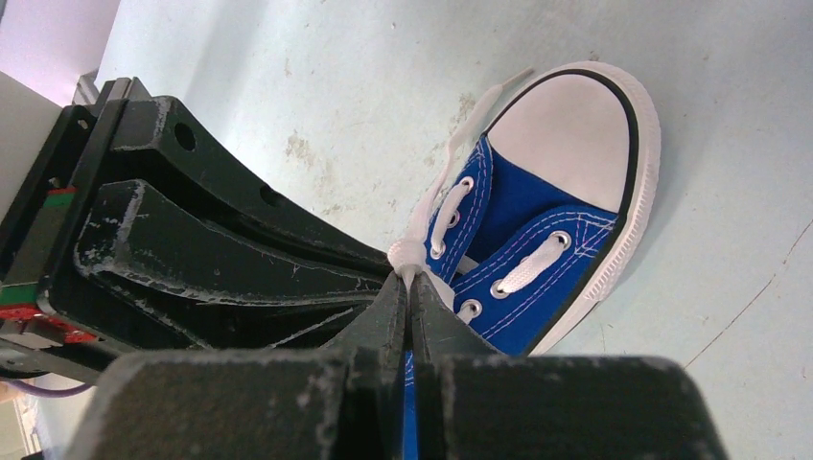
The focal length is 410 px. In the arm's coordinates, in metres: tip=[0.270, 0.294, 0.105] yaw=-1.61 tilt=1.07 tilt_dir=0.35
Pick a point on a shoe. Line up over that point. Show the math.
Shoe: at (523, 246)
Going straight down, the gripper lands at: (465, 274)
Error right in the image ≈ 0.025 m
Error up in the image ≈ 0.012 m
Image right, in the arm's axes = (cos(yaw), sin(yaw)) = (cos(-1.61), sin(-1.61)) = (-0.039, -0.999)
Image up, in the arm's axes = (-sin(yaw), cos(yaw)) = (0.999, -0.039)
Move = error right × image right + error up × image up = 0.025 × (-0.039, -0.999) + 0.012 × (0.999, -0.039) = (0.011, -0.025) m
Goal = tip + move = (0.270, 0.294) + (0.011, -0.025) = (0.281, 0.269) m
Distance to move = √(0.011² + (-0.025)²) = 0.027 m
Lined up before moving (within 0.02 m)? 0.027 ≥ 0.02, so no
